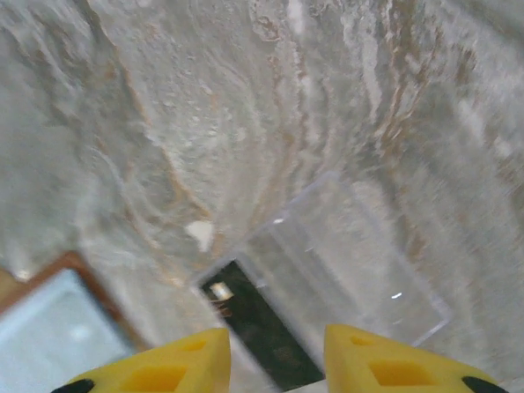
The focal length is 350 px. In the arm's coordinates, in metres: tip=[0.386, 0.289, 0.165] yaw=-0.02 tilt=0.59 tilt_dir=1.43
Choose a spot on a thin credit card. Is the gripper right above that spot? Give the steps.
Thin credit card: at (239, 301)
Going straight down, the gripper lands at: (263, 300)
Error right in the image ≈ -0.014 m
Error up in the image ≈ -0.001 m
Image right, in the arm's axes = (cos(yaw), sin(yaw)) = (cos(-0.02), sin(-0.02)) = (1.000, -0.020)
Image up, in the arm's axes = (-sin(yaw), cos(yaw)) = (0.020, 1.000)
Move = error right × image right + error up × image up = -0.014 × (1.000, -0.020) + (-0.001) × (0.020, 1.000) = (-0.014, -0.001) m
New position = tip + move = (0.386, 0.289) + (-0.014, -0.001) = (0.372, 0.288) m
Distance to move = √((-0.014)² + (-0.001)²) = 0.014 m
Lined up (within 0.02 m)? 0.014 < 0.02, so yes
